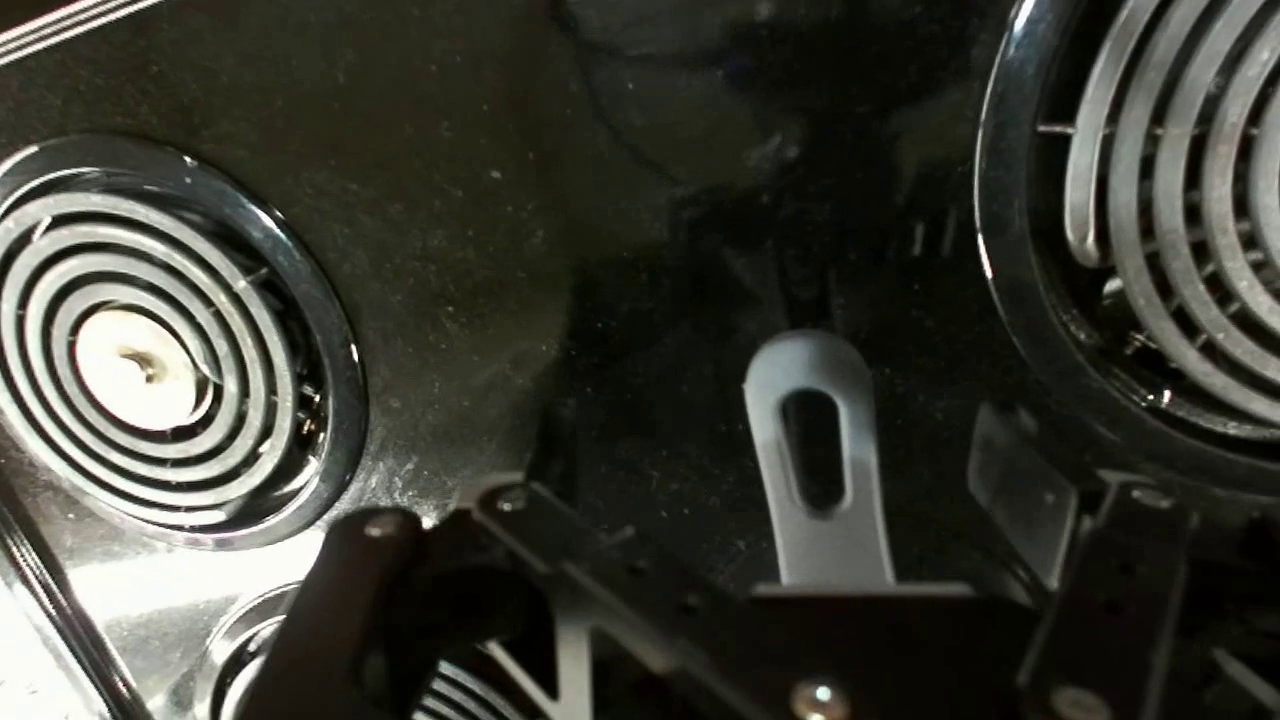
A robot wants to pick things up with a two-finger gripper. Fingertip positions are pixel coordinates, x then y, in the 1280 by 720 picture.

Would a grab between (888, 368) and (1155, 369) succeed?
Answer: No

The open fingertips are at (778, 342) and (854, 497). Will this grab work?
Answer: No

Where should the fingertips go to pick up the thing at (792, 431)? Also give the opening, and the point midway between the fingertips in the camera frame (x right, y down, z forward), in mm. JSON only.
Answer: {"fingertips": [[718, 424], [911, 403]], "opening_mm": 51, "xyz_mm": [45, 14, 199]}

